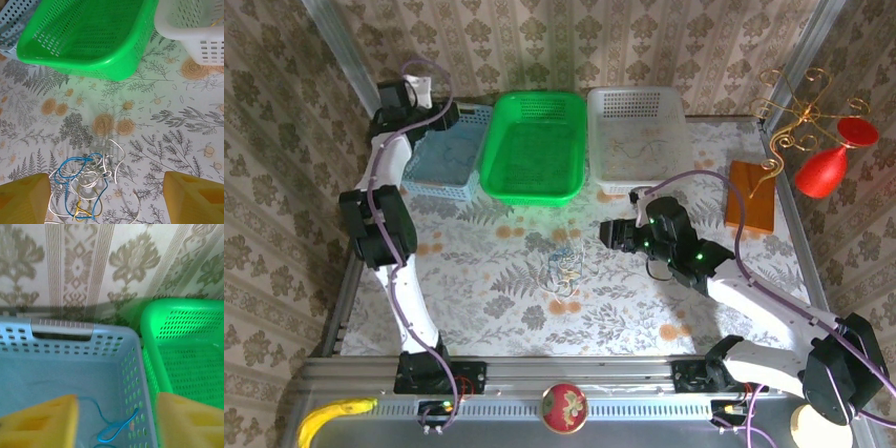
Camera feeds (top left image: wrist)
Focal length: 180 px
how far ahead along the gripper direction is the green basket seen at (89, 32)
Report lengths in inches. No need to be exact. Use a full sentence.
The approach depth from the fingertips to the green basket seen at (89, 32) is about 16 inches.
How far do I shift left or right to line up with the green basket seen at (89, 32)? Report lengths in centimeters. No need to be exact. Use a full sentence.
Centering the tool tip on the green basket seen at (89, 32) calls for a sideways translation of 3 centimeters left.
